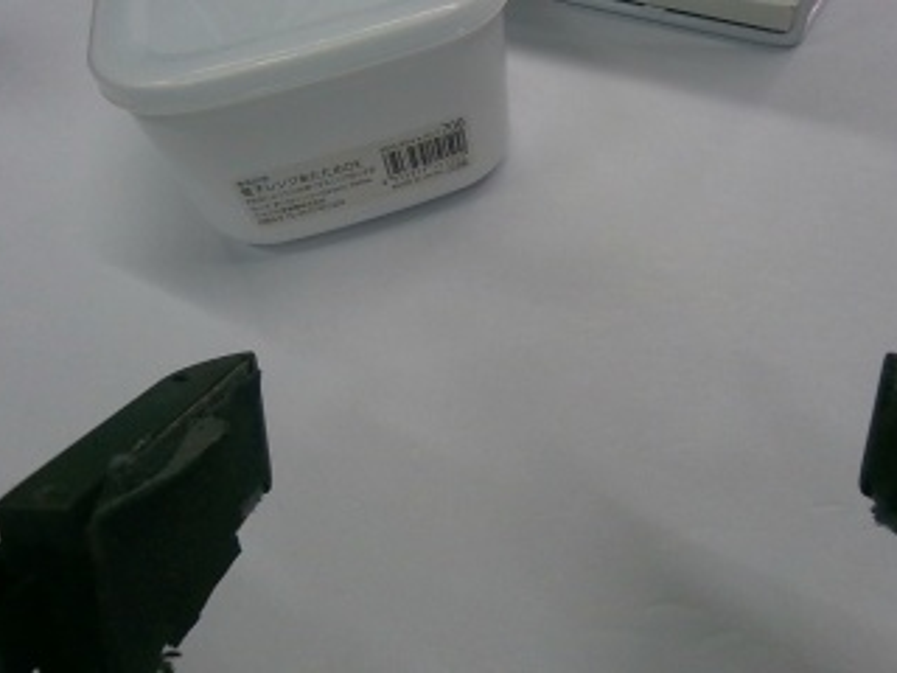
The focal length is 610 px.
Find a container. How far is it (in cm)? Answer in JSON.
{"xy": [306, 96], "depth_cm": 15.4}
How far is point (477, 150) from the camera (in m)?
0.187
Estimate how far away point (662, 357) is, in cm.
16.4
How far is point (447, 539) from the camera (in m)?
0.141
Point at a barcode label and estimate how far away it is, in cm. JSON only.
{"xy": [348, 175], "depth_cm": 17.6}
